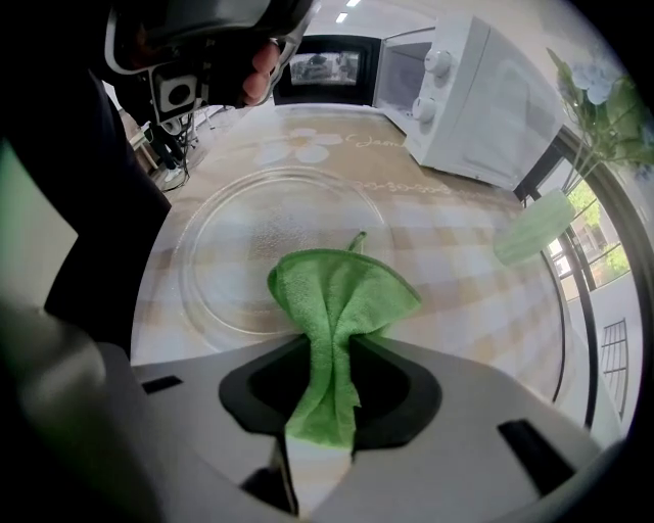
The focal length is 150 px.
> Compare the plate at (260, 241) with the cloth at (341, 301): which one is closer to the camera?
The cloth
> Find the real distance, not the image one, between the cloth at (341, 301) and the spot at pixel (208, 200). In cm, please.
23.6 centimeters
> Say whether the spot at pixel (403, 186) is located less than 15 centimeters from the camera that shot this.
No
